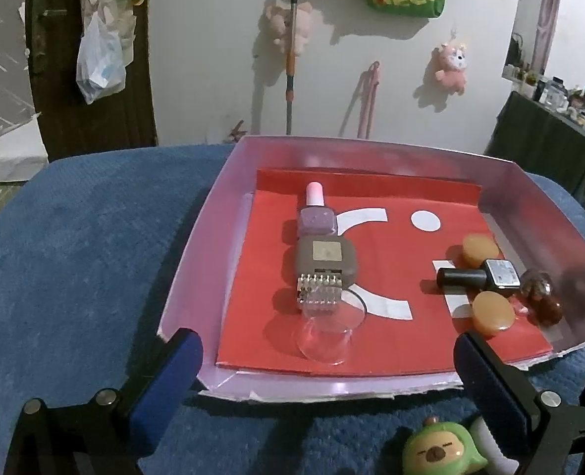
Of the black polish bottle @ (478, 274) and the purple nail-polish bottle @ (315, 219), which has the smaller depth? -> the black polish bottle
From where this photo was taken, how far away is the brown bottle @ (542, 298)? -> approximately 0.196m
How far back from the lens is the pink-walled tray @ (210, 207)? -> approximately 0.203m
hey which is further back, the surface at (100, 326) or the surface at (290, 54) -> the surface at (290, 54)
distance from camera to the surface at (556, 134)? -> approximately 0.901m
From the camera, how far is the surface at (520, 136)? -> approximately 1.153m
